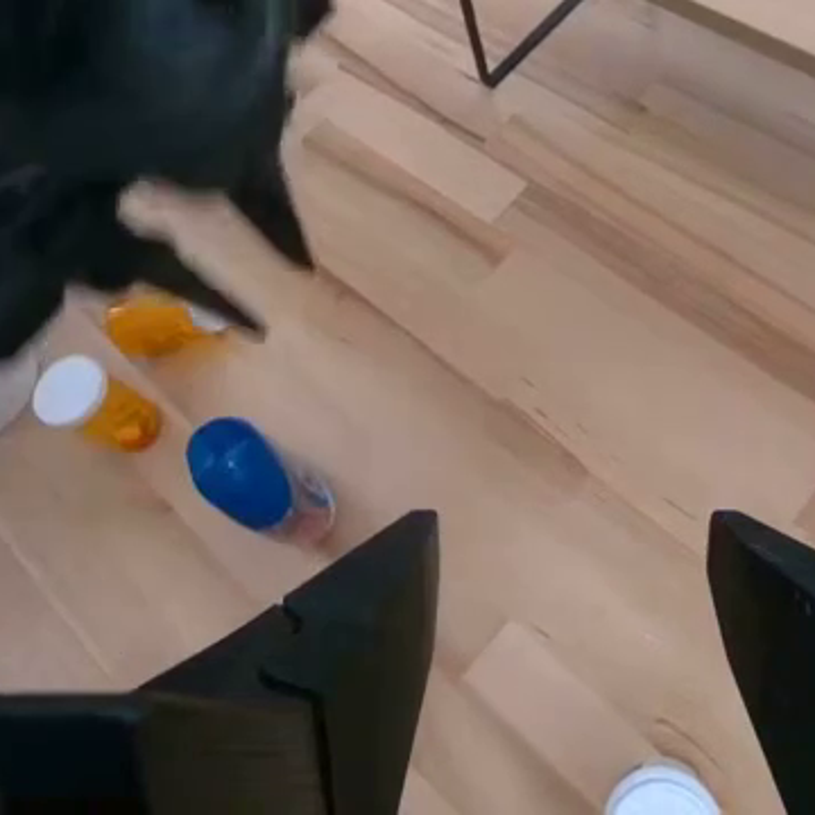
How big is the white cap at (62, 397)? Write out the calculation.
Real size ≈ 4.4 cm
Endpoints: (41, 419), (96, 365)
Size in pixels = √((96 - 41)² + (419 - 365)²) = 77 px
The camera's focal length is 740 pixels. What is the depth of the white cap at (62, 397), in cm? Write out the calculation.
Distance from the camera = focal length · real size / size in pixels = 740 · 4.4 / 77 = 42.3 cm
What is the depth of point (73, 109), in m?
0.21
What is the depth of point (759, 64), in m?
0.52
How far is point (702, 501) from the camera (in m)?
0.41
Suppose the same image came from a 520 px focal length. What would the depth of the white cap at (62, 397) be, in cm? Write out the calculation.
Distance from the camera = focal length · real size / size in pixels = 520 · 4.4 / 77 = 29.7 cm
